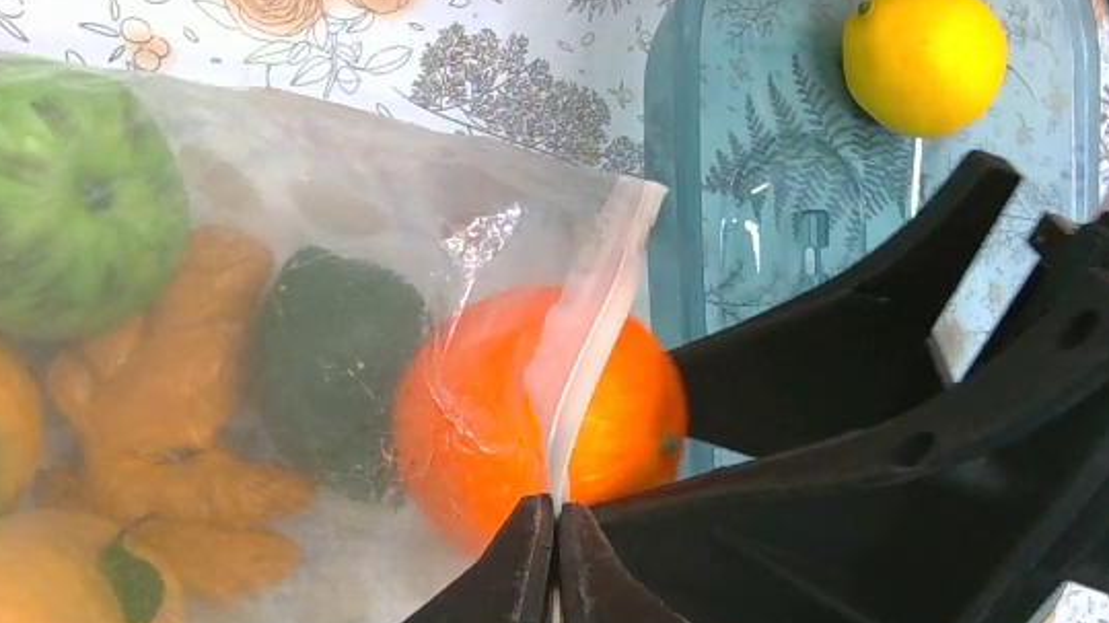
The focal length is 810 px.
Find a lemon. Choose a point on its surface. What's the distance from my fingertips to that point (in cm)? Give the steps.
Where the fingertips would meet: pixel (554, 520), depth ≈ 14.9 cm
Lemon: pixel (922, 40), depth ≈ 36.6 cm
Ahead = object depth - fingertip depth = 36.6 - 14.9 = 21.7 cm
Right of the fingertips ≈ 16.7 cm
Down from the fingertips ≈ -19.3 cm
Total distance = sqrt(ahead^2 + right^2 + down^2) = sqrt(21.7^2 + 16.7^2 + (-19.3)^2) = 33.5 cm
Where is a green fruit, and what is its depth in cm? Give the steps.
Location: (54, 208)
Opposite edges: (55, 64), (55, 340)
Size in the image = 340 - 64 = 276 px
True size ≈ 9.2 cm
Distance from the camera = focal length * true size / size in the image = 810 * 9.2 / 276 = 27.0 cm
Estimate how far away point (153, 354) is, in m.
0.276
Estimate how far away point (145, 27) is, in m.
0.278
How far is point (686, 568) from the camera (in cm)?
17.7
